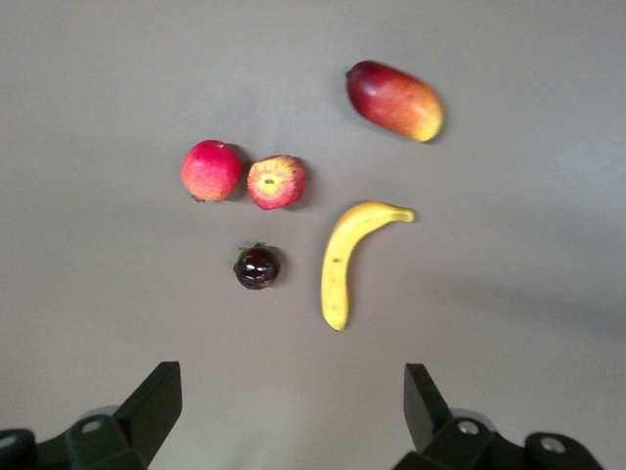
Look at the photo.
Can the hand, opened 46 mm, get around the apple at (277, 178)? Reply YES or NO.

NO

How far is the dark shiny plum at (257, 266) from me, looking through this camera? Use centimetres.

Approx. 50.6 cm

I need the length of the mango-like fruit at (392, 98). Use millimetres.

Approx. 118 mm

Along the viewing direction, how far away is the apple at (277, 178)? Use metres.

Approx. 0.458 m

